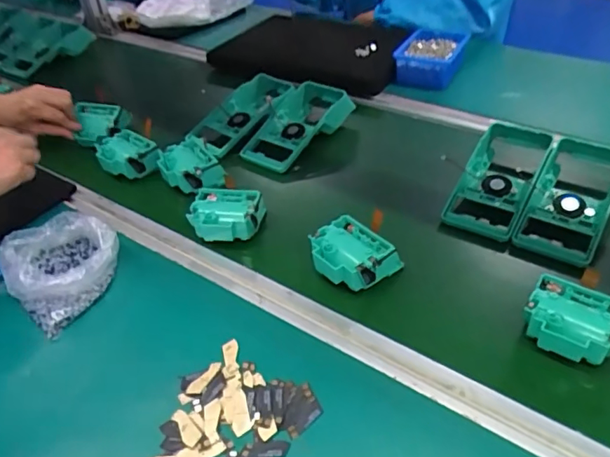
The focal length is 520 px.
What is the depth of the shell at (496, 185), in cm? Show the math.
Edges: (522, 127), (473, 233)
True size ≈ 14.3 cm
Size in pixels = √((522 - 473)² + (233 - 127)²) = 117 px
Depth = focal length × true size / size in pixels = 520 × 14.3 / 117 = 63.6 cm
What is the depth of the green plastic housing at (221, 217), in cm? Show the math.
Edges: (186, 214), (265, 214)
True size ≈ 9.2 cm
Size in pixels = 265 - 186 = 79 px
Depth = focal length × true size / size in pixels = 520 × 9.2 / 79 = 60.6 cm
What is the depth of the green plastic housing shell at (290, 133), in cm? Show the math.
Edges: (249, 161), (338, 88)
True size ≈ 17.0 cm
Size in pixels = √((338 - 249)² + (161 - 88)²) = 115 px
Depth = focal length × true size / size in pixels = 520 × 17.0 / 115 = 76.9 cm
